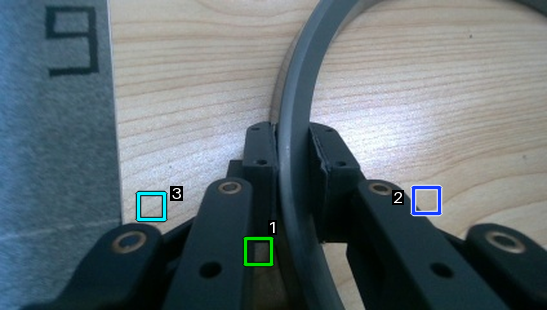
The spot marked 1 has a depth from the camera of 9.4 cm.
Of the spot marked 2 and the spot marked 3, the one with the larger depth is the spot marked 2.
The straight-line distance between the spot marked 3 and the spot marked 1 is 4.2 cm.
